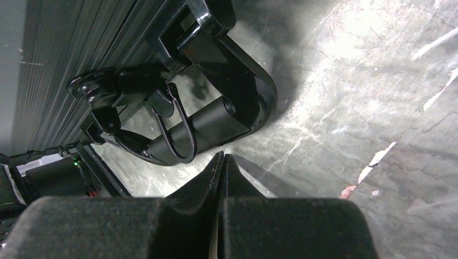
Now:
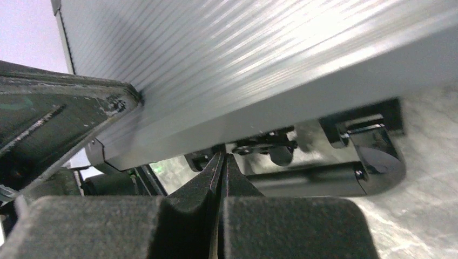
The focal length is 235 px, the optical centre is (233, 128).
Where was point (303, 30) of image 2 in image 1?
out of view
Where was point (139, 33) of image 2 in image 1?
out of view
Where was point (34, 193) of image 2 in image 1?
out of view
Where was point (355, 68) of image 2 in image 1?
out of view
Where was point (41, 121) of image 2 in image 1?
out of view
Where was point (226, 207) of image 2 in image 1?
on the gripper
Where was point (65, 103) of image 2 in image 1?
out of view
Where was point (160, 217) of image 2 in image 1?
on the gripper
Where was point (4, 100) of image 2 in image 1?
out of view
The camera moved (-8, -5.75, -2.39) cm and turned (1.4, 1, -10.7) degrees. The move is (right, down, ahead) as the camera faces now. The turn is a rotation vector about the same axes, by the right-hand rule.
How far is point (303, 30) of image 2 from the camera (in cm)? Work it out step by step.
In image 1: out of view, so can't triangulate
Estimated depth ≈ 7.2 cm
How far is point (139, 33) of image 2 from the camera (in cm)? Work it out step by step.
In image 1: out of view, so can't triangulate
Estimated depth ≈ 13.3 cm
